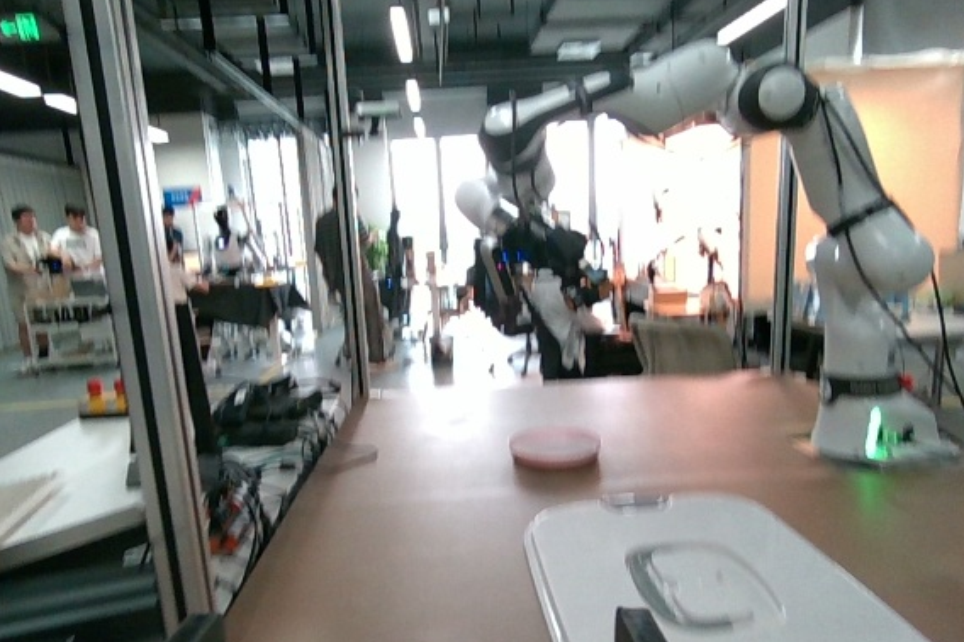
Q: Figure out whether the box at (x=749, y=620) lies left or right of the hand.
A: right
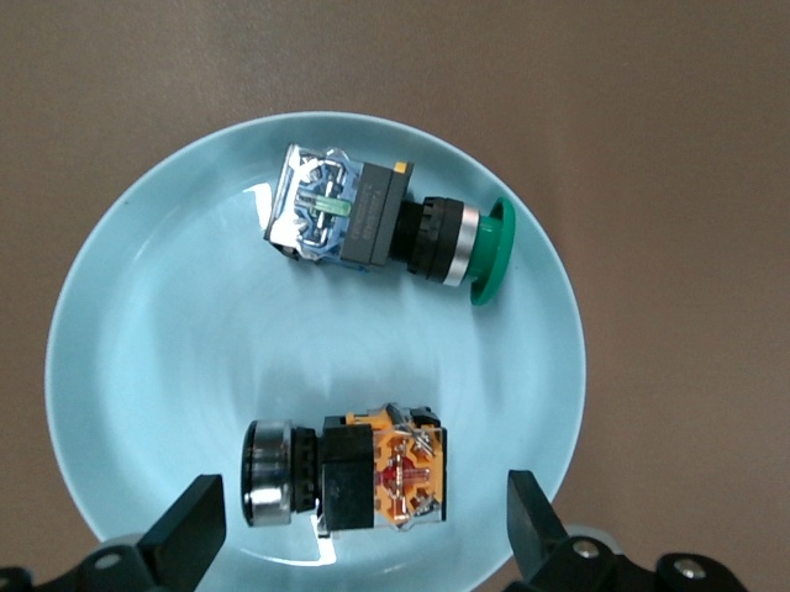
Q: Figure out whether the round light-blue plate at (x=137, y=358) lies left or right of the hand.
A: left
